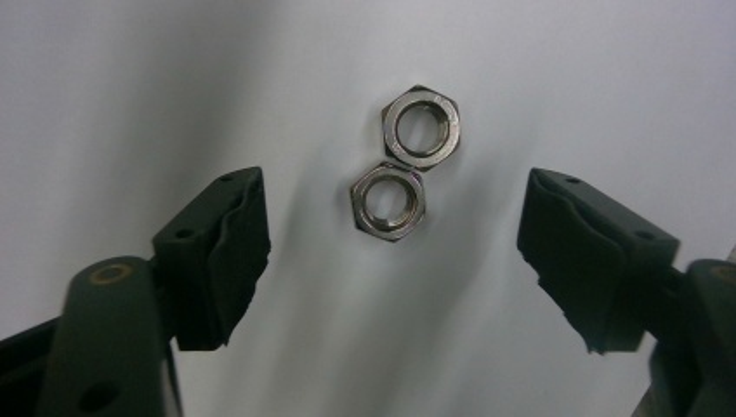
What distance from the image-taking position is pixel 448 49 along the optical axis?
0.370ft

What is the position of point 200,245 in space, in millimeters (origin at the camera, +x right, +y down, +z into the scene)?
(-31, 7, 70)

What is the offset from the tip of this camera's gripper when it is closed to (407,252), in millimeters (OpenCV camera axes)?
(3, 12, 12)

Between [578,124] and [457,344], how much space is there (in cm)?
8.2

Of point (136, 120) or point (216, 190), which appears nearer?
point (216, 190)

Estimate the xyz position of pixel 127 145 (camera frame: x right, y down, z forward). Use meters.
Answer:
(-0.074, -0.020, 0.116)

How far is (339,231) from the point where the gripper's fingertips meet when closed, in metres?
0.022

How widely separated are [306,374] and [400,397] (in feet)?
0.112

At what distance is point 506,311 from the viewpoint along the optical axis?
5.03 inches

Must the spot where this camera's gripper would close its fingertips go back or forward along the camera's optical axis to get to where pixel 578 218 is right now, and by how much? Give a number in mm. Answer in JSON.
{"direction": "back", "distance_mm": 32}

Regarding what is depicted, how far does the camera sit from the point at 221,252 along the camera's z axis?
2.93 inches

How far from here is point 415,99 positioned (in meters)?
0.104

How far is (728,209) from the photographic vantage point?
12.2 centimetres

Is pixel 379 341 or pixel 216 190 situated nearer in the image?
pixel 216 190

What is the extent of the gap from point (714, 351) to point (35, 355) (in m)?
0.105

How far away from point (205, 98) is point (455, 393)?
0.129 m

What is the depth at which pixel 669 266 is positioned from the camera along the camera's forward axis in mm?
68

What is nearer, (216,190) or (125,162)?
(216,190)

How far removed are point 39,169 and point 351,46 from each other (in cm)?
10.4

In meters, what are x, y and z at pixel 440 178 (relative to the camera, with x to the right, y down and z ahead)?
(0.023, -0.010, 0.119)

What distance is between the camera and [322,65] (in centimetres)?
11.3

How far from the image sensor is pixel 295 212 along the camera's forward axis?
121 mm

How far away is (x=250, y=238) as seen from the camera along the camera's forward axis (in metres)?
0.090

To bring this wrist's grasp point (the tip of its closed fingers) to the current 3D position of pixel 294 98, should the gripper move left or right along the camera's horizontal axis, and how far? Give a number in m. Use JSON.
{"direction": "left", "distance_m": 0.032}

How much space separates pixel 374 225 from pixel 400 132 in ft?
0.096
